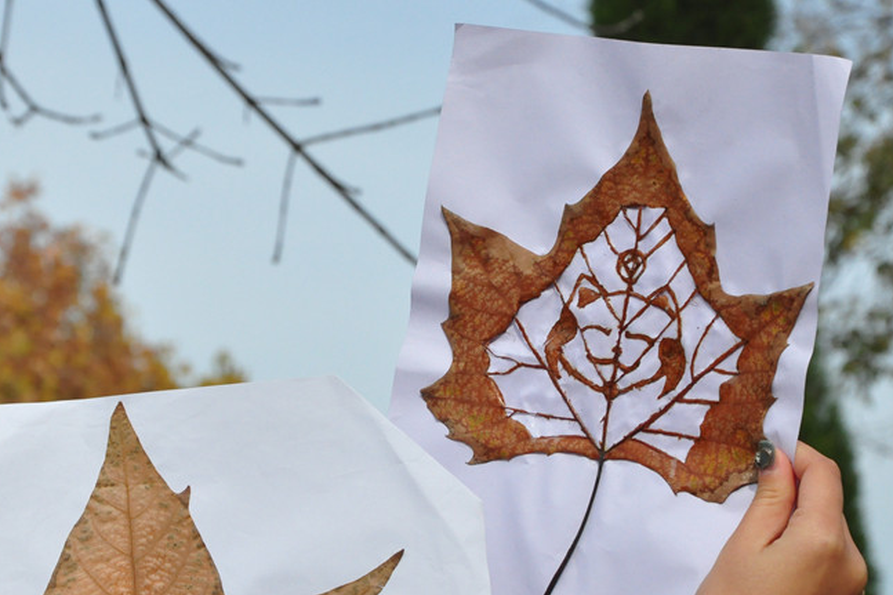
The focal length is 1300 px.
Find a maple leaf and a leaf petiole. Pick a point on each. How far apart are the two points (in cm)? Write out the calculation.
Maple leaf: pixel (612, 340), depth: about 63.5 cm
Leaf petiole: pixel (572, 548), depth: about 63.8 cm
Gap in the image plane: about 10.4 cm
Depth gap = 63.8 - 63.5 = 0.3 cm
Distance = sqrt(gap in the image plane^2 + depth gap^2) = sqrt(10.4^2 + 0.3^2) = 10.4 cm
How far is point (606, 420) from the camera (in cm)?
63.8
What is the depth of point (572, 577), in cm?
63.8
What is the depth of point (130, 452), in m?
0.625
